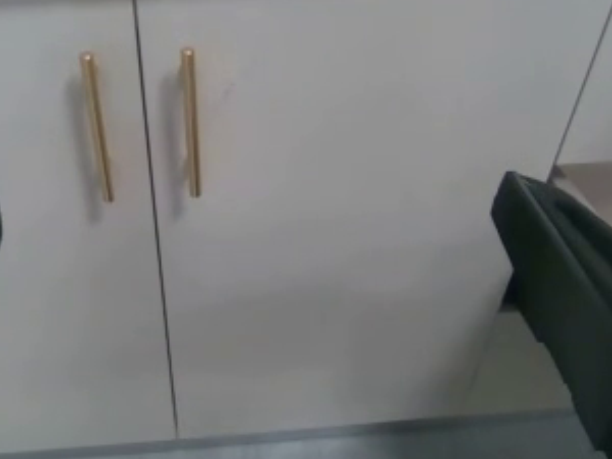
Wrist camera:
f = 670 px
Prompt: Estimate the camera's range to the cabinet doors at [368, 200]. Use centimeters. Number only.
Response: 68.9

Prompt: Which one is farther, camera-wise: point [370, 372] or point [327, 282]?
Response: point [370, 372]

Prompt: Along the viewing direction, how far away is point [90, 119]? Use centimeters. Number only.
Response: 52.3

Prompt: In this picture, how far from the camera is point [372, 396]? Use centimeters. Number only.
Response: 93.4

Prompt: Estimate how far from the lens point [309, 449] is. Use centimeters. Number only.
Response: 105.7

